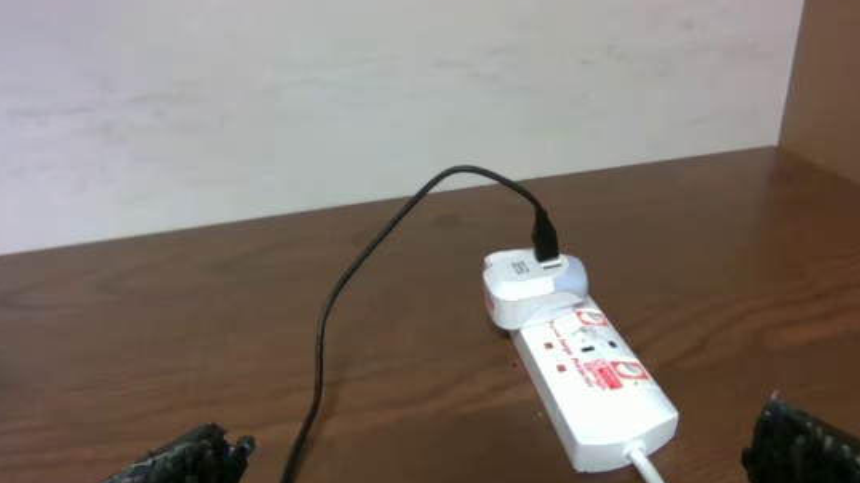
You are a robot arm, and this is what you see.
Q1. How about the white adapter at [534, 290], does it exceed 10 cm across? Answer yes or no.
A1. no

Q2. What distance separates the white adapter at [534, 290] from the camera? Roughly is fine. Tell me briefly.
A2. From the viewpoint of this photo, the white adapter at [534, 290] is 34 cm away.

